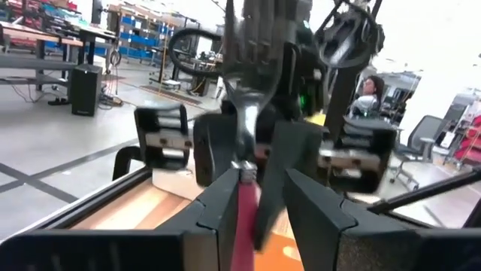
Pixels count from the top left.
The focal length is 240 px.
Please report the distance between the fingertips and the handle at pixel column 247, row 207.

Approximately 0.017 m.

